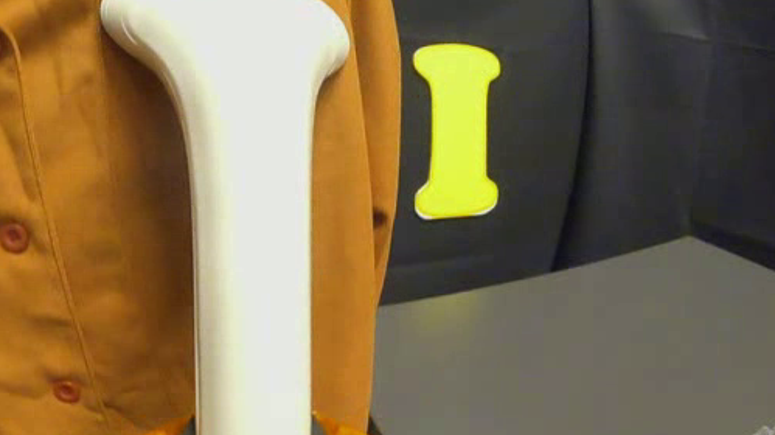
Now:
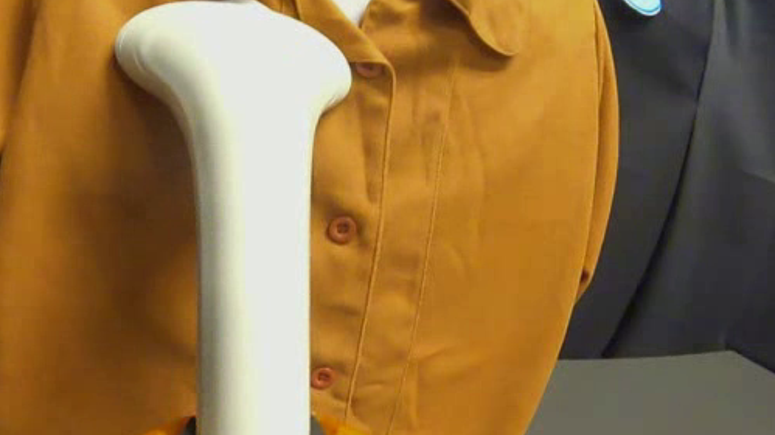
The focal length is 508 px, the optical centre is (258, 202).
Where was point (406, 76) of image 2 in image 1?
[36, 44]
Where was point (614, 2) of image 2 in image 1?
out of view
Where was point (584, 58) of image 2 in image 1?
out of view
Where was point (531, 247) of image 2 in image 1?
hidden
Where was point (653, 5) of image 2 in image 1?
out of view
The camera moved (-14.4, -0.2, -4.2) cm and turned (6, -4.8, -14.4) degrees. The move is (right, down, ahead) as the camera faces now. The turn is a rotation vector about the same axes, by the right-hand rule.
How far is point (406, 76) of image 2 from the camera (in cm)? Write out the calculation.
Same point in image 1: (36, 44)
Lens distortion: too large to triangulate
Depth ≈ 26.1 cm
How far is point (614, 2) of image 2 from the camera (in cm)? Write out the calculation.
Same point in image 1: out of view, so can't triangulate
Depth ≈ 68.6 cm
